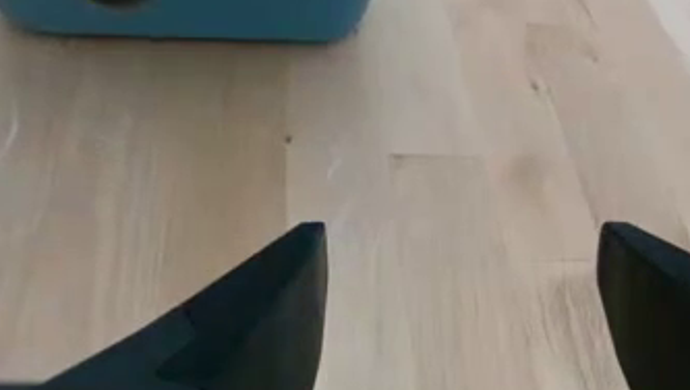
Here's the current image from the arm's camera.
What's the depth of point x=523, y=146 in this frame? Measure in centimetres.
About 32.5 centimetres
What's the depth of point x=438, y=256 in this frame? Measure in centimetres.
About 28.2 centimetres
What's the depth of point x=110, y=142 in this frame? Measure in centimetres.
About 29.3 centimetres
What's the depth of point x=291, y=218 in this frame? Measure in centimetres.
About 28.2 centimetres
What's the depth of point x=662, y=372 in this frame? Measure in centimetres.
About 8.5 centimetres
